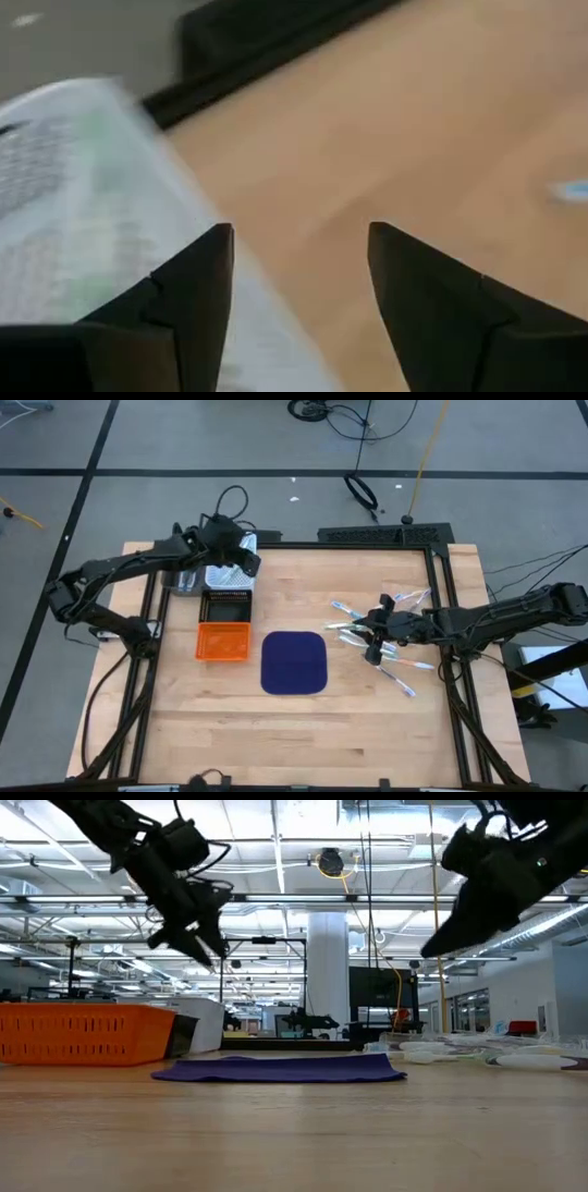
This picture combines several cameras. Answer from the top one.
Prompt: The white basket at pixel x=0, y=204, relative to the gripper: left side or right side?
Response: left

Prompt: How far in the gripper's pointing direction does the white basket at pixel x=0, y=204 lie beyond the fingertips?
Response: roughly 10.4cm

